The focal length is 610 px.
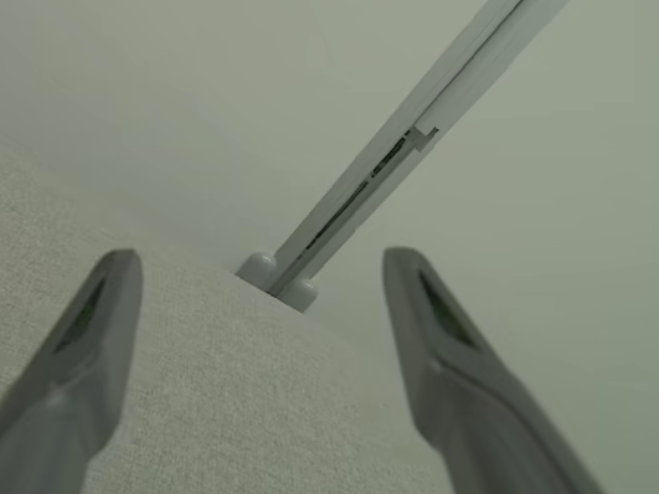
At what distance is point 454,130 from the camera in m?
0.76

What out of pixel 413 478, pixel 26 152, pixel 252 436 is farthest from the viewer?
pixel 26 152

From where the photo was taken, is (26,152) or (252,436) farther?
(26,152)

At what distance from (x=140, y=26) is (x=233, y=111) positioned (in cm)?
14.0

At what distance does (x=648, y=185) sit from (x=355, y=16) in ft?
1.50

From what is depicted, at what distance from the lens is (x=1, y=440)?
69 millimetres

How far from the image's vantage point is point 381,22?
682 millimetres

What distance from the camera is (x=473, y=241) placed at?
33.05 inches

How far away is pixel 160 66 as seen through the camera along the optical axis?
66.7 centimetres

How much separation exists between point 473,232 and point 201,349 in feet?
1.83

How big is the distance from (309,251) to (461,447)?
2.445 ft

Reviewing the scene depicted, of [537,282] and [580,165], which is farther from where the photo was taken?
[537,282]

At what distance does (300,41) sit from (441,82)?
17.5 cm

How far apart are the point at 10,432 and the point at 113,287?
1.15 inches

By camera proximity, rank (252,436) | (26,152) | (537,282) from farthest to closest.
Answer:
(537,282)
(26,152)
(252,436)

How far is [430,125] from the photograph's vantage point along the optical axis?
0.75m

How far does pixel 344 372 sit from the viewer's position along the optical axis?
45.1 cm

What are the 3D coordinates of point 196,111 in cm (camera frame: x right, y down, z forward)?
(-15.5, -16.0, 69.9)

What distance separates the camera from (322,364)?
439 mm

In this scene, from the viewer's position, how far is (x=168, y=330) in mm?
342

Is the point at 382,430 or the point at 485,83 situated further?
the point at 485,83

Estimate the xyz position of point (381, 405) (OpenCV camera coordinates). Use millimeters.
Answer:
(37, 115, 450)

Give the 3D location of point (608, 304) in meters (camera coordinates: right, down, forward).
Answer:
(0.407, 0.084, 0.925)
